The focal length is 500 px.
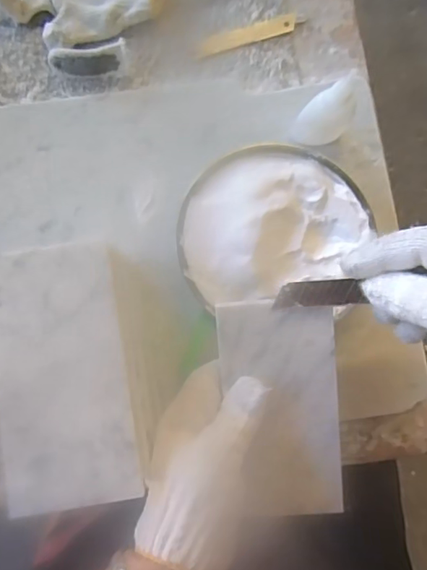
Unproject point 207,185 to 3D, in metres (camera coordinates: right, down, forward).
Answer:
(-0.005, -0.078, 0.391)

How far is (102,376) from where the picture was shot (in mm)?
292

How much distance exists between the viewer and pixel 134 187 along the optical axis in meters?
0.425

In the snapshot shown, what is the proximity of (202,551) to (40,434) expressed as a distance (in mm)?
114

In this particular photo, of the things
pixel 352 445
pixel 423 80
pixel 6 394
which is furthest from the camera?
pixel 423 80

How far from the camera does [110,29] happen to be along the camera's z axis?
1.469 feet

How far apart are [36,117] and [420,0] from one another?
53.07 inches

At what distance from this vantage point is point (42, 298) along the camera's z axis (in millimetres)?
298

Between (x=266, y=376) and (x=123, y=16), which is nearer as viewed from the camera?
(x=266, y=376)

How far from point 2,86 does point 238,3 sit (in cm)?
23.2

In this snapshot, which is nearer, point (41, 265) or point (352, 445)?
point (41, 265)

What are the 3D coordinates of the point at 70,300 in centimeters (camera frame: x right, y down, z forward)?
(-8.7, 0.9, 29.8)

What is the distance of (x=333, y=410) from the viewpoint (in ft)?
1.139

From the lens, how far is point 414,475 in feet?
3.922

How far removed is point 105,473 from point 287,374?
134 millimetres

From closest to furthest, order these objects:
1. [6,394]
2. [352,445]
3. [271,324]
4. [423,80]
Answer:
[6,394]
[271,324]
[352,445]
[423,80]

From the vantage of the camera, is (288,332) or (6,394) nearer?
(6,394)

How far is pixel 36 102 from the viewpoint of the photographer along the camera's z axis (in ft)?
1.440

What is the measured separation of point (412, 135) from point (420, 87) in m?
0.133

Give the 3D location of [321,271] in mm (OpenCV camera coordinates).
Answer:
(80, -11, 383)

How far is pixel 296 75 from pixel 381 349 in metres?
0.257

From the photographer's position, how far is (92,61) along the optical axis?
427 millimetres

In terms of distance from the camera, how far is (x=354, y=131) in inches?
17.47
